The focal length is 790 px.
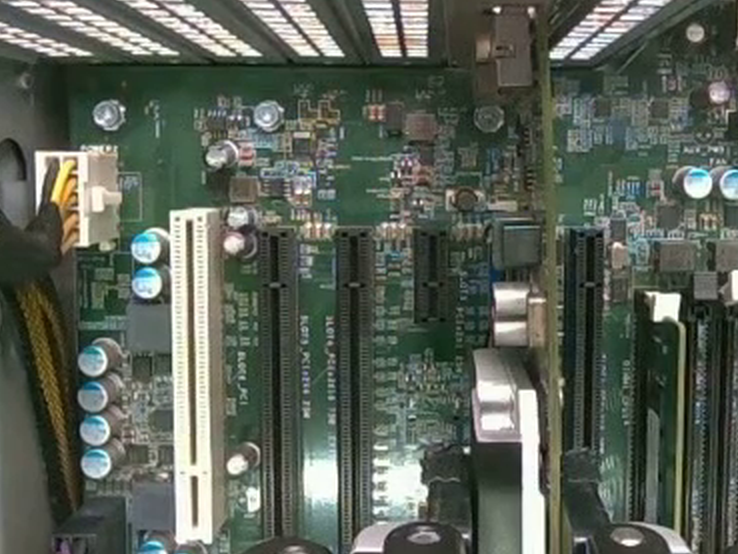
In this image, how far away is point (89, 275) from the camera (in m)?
0.220

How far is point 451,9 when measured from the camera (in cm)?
13.0

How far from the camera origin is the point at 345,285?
0.215 m

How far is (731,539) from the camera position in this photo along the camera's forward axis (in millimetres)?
214

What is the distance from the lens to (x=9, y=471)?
0.205 m

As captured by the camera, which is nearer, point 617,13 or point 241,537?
point 617,13

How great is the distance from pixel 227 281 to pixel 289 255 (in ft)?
0.059

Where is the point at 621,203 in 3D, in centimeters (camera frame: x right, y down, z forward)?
(6.8, -2.0, 20.6)

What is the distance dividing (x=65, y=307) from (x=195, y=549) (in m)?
0.073

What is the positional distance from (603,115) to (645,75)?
16 millimetres

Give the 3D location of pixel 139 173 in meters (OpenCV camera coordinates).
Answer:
(-0.060, -0.028, 0.215)

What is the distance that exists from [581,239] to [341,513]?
0.325 feet

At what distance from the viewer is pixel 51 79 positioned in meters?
0.212

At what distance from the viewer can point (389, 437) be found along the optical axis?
219 mm

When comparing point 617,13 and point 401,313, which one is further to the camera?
point 401,313

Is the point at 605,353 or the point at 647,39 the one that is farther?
the point at 605,353

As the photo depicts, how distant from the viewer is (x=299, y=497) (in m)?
0.222
